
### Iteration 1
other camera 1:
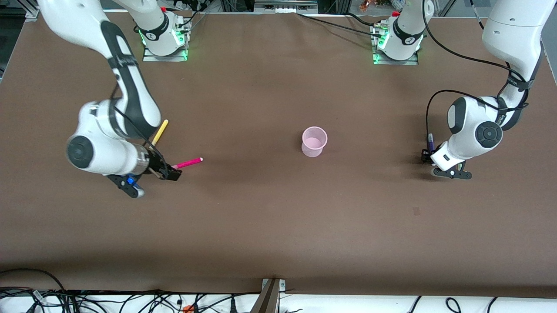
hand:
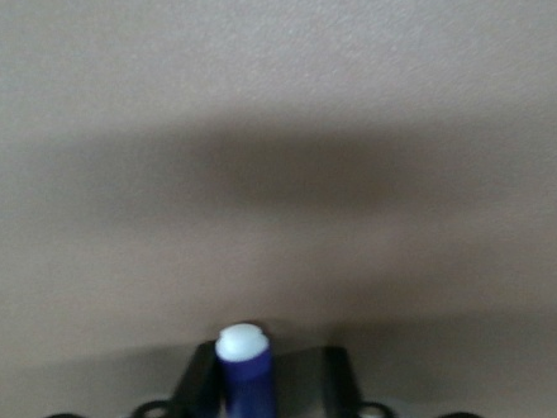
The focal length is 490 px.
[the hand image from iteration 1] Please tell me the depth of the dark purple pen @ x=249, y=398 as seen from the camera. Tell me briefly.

0.14 meters, roughly.


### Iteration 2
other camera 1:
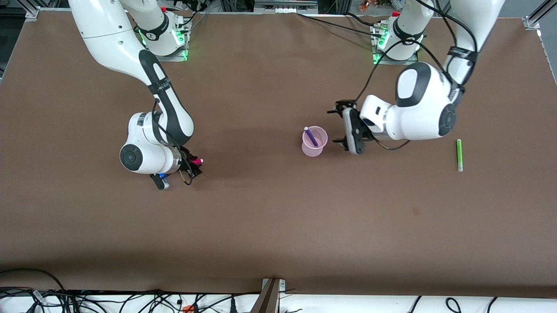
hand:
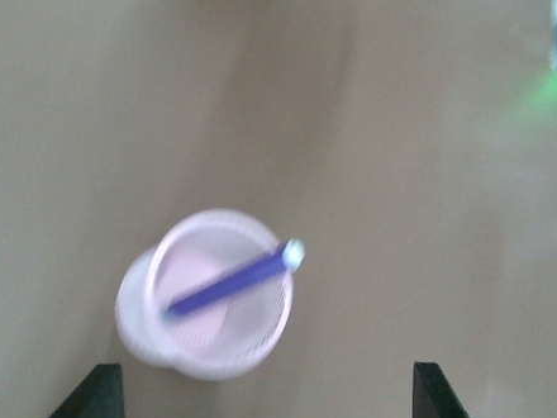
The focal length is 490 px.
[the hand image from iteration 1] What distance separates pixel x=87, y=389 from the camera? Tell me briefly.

0.17 meters from the camera.

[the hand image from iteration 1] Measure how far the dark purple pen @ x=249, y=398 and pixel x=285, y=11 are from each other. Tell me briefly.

Looks like 0.11 meters.

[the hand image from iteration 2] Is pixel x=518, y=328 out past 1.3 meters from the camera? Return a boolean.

False

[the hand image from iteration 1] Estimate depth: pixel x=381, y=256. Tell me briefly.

0.14 meters, roughly.

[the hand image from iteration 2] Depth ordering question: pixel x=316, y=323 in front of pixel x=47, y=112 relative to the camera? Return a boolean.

False

